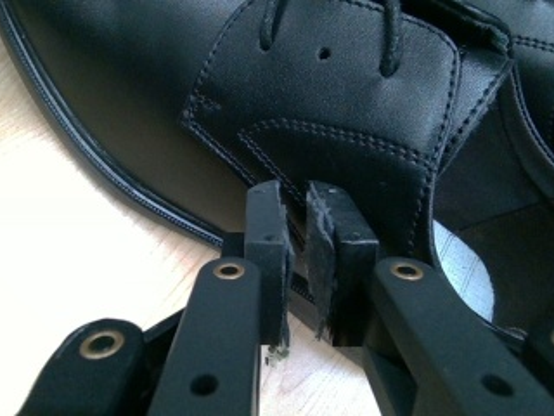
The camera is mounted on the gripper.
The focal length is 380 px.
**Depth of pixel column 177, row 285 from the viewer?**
About 15.3 cm.

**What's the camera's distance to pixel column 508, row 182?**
About 15.5 cm.

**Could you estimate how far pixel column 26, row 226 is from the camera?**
About 13.6 cm.

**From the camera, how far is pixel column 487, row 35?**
About 9.5 cm.

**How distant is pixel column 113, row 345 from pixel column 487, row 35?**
About 10.8 cm.

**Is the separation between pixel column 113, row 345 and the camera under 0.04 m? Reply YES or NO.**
NO.

